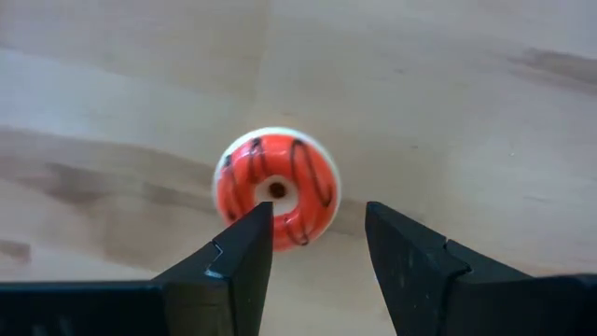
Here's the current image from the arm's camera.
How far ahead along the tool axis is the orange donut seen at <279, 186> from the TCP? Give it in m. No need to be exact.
It's 0.02 metres.

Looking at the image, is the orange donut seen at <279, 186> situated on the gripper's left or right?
Going by the photo, left.

